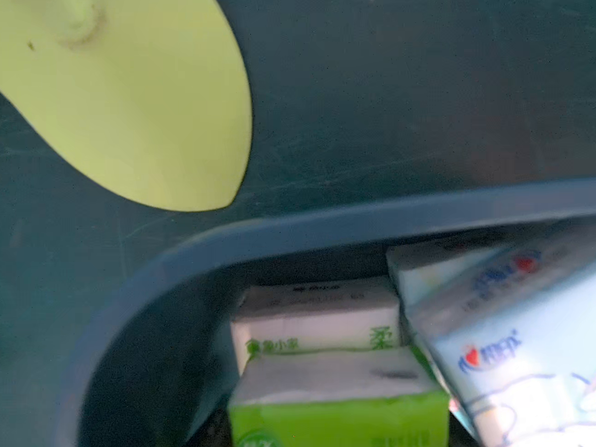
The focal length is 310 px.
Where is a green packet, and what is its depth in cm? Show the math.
Position in the image: (340, 419)
Edges: (230, 418), (448, 418)
Apparent size = 448 − 230 = 218 px
Physical size ≈ 5.2 cm
Depth = focal length × physical size / apparent size = 310 × 5.2 / 218 = 7.4 cm
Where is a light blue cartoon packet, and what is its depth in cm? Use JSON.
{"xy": [551, 331], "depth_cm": 6.8}
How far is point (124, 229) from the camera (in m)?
0.116
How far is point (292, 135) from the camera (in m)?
0.108
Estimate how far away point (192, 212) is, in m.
0.114
